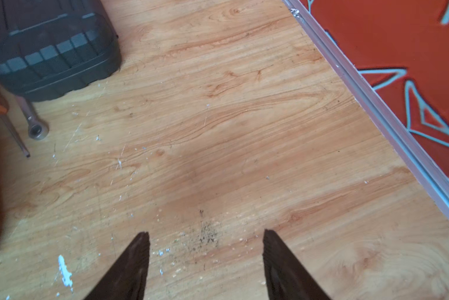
1. One statement says the small metal wrench @ (38, 131) is right of the image centre; another says it is left. Which should be accepted, the first or the second?
the second
2. To close the sideways distance to the small metal wrench @ (38, 131), should the arm shift left or right as seen by the wrist camera?
left
